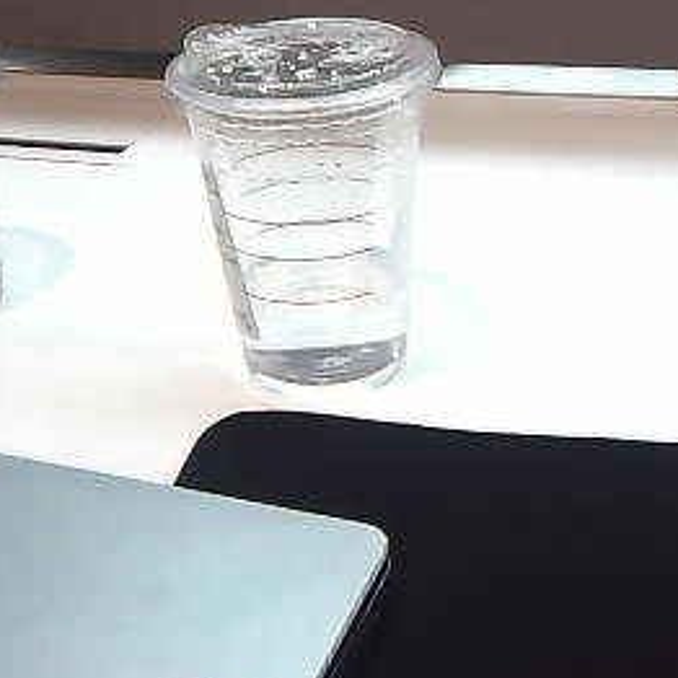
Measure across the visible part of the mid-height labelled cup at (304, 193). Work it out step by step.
Actual size ≈ 13.2 cm
Edges: (304, 19), (304, 384)
Apparent size = 384 − 19 = 365 px
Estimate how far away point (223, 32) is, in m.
0.418
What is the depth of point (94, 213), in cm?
60.5
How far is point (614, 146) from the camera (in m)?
0.644
